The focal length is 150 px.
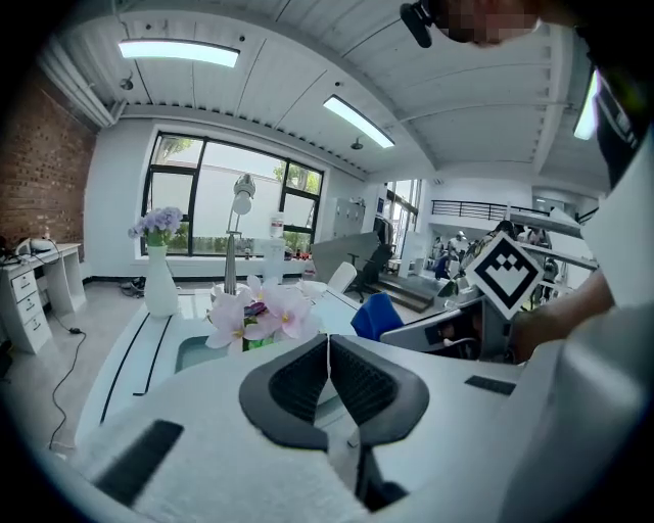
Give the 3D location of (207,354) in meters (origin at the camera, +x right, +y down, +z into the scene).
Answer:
(-0.255, 0.200, 0.251)

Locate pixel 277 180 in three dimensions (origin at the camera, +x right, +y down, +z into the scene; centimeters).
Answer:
(-107.9, -176.4, 302.9)

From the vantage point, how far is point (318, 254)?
2.82 meters

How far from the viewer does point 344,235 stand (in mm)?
3472

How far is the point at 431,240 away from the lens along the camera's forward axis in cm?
518.6

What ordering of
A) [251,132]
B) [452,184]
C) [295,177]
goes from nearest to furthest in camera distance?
1. [251,132]
2. [295,177]
3. [452,184]

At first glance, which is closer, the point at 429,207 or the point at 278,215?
the point at 278,215

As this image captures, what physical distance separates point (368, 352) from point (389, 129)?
9.978 feet

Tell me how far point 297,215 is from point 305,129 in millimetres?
1824

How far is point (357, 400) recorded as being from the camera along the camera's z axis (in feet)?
0.24

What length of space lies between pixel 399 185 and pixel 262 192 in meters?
4.22

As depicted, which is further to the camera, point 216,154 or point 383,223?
point 383,223

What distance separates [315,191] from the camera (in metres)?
3.60

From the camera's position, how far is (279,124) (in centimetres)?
213.6

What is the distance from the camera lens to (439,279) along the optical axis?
12.100ft

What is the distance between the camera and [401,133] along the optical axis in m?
1.96

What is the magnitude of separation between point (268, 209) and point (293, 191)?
73.1cm

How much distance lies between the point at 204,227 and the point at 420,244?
496.4 cm

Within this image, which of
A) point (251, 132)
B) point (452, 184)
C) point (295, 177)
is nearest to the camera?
point (251, 132)

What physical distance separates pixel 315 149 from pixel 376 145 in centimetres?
127.3

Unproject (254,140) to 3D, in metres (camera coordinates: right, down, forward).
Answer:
(-1.344, -2.258, 2.279)

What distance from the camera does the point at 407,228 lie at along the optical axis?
5047mm

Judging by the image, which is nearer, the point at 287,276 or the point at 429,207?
the point at 287,276
